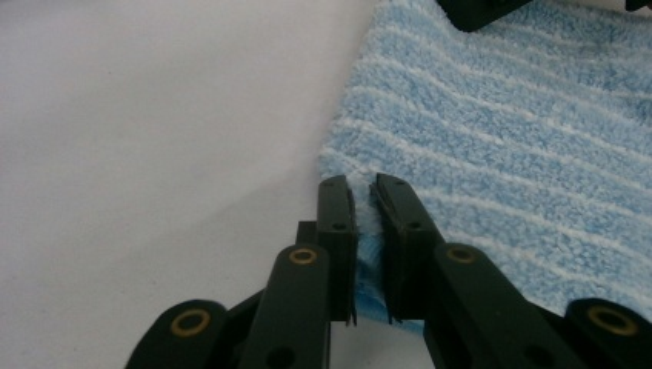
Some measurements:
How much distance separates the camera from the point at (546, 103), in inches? Roughly 5.0 inches
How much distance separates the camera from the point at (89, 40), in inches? Roughly 5.2 inches
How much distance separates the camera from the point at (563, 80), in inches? Roughly 5.3 inches
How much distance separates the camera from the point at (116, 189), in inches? Roughly 4.4 inches
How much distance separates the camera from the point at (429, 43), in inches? Roughly 4.9 inches
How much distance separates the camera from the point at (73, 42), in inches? Roughly 5.1 inches
